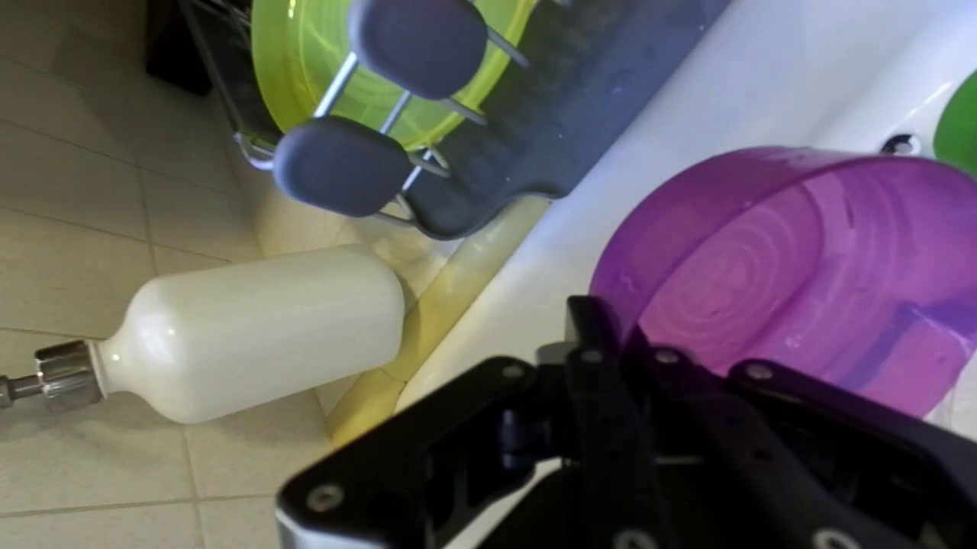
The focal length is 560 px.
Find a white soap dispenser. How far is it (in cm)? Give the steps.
Pixel: (267, 332)
Edges: (188, 272), (213, 419)
Size in pixels = √((213 - 188)² + (419 - 272)²) = 149 px
True size ≈ 7.8 cm
Depth = focal length · true size / size in pixels = 560 · 7.8 / 149 = 29.3 cm
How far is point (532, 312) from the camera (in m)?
0.360
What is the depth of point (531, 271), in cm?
34.2
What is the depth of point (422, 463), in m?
0.093
